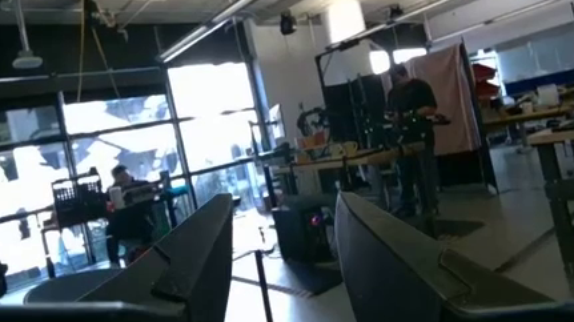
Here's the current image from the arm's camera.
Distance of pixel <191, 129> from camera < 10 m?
Yes
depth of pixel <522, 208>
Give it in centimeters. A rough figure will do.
Maybe 423 cm.
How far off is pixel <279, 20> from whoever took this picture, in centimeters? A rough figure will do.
Estimated at 552 cm.
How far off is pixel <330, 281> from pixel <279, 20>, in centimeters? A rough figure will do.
Close to 361 cm.
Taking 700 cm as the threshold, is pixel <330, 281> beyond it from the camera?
No
